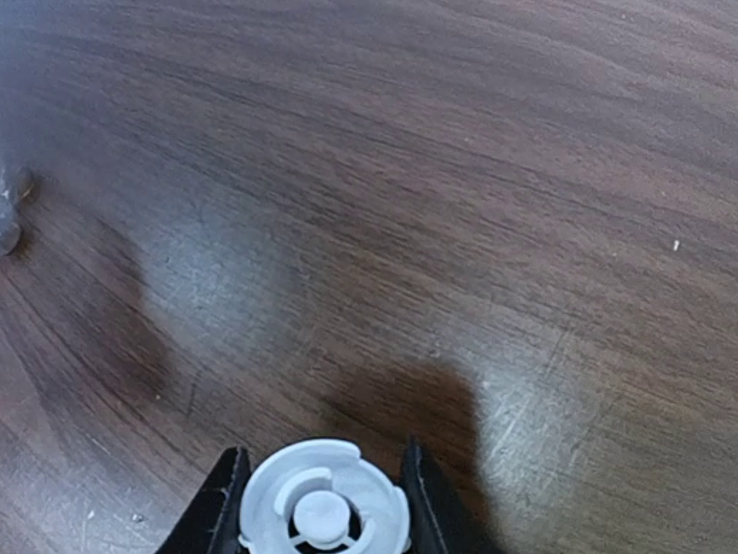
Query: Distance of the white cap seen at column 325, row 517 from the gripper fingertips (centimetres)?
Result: Roughly 1.8 centimetres
